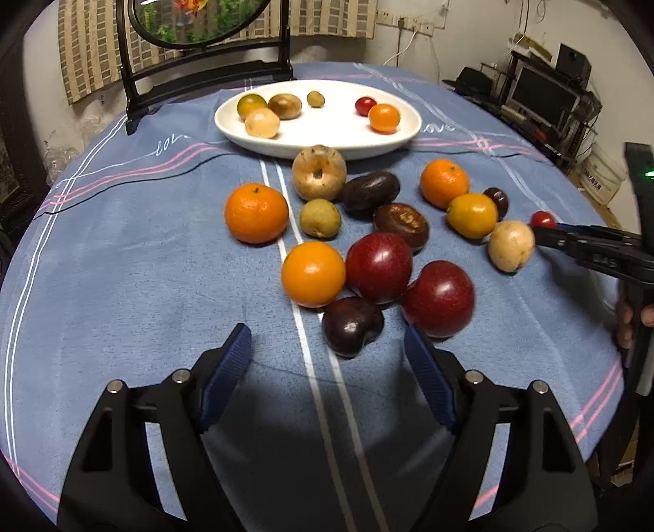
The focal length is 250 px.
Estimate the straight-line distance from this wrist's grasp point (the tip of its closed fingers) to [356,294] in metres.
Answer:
0.023

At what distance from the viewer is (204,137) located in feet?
0.895

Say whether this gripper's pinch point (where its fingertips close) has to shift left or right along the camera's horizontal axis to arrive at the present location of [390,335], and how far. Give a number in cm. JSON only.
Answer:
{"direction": "right", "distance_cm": 3.6}

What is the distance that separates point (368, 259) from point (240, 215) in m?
0.083

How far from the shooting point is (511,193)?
0.237 metres

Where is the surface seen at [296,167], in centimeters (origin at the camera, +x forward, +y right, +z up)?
(18.4, -2.3, 7.1)

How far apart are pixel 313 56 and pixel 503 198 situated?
3.757 feet

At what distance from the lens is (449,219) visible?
18.3cm

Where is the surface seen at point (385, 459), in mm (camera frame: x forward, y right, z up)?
(89, 28, -95)

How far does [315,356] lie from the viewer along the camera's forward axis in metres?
0.126

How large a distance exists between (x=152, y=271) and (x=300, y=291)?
4.54 inches

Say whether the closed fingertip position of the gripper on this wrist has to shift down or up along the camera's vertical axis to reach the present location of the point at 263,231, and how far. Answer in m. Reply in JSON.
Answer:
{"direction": "up", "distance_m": 0.053}

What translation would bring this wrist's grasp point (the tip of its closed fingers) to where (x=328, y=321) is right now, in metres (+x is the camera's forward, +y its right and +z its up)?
(-0.011, 0.001, 0.005)

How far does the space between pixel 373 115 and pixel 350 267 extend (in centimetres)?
22.3

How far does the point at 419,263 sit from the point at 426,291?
5.3 cm

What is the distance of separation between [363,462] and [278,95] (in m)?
0.369

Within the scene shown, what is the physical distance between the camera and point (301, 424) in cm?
10.2

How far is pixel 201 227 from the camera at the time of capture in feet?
0.579

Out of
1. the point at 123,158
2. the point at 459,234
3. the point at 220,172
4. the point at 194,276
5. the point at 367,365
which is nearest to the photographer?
the point at 367,365

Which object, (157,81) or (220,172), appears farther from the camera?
(157,81)

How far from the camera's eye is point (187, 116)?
327 mm

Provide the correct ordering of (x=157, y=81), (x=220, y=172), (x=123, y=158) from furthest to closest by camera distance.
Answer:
1. (x=157, y=81)
2. (x=123, y=158)
3. (x=220, y=172)

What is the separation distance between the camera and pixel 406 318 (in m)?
0.126

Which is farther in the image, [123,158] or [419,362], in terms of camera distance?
[123,158]

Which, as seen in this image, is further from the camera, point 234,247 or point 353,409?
point 234,247

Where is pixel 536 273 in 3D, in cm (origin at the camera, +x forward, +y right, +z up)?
(16.4, 18.5, -1.3)

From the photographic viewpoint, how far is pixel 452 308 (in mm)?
111
